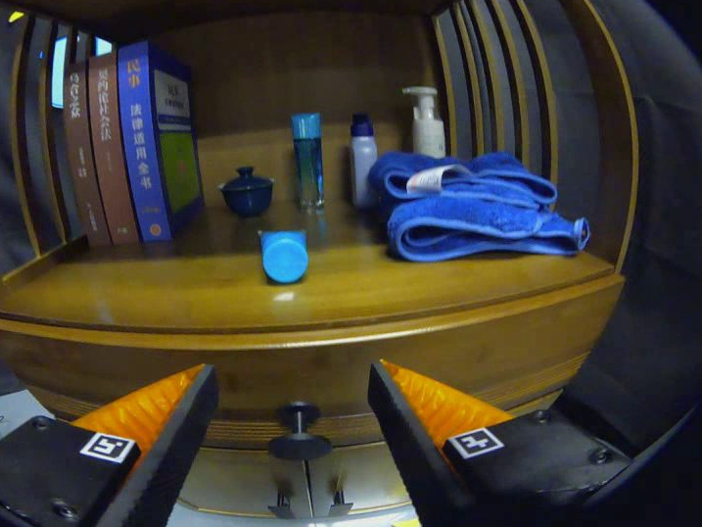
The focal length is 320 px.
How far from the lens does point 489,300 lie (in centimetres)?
18.2

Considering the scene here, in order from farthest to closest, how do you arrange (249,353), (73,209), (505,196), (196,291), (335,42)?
1. (335,42)
2. (73,209)
3. (505,196)
4. (196,291)
5. (249,353)

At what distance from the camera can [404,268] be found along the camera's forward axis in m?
0.23

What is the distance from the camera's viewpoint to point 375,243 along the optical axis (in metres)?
0.28

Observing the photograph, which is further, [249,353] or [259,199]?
[259,199]

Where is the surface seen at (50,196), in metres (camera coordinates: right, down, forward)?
(-0.319, -0.079, 0.224)

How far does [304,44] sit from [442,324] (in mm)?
478

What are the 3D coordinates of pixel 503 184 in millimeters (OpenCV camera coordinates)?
(131, -71, 240)

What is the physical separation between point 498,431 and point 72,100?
0.46 metres

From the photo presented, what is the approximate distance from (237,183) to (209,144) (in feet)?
0.47

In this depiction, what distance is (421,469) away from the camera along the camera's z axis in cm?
7.4

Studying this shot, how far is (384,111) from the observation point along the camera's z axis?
1.442 feet

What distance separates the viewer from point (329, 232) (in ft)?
1.04

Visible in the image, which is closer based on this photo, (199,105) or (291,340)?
(291,340)

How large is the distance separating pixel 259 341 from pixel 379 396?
68 millimetres

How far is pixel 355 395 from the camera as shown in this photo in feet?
0.56

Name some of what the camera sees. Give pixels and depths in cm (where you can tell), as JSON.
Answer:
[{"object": "drawer knob", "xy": [299, 432]}, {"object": "wooden countertop", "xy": [207, 289], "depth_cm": 20.3}]

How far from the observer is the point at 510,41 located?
0.24m
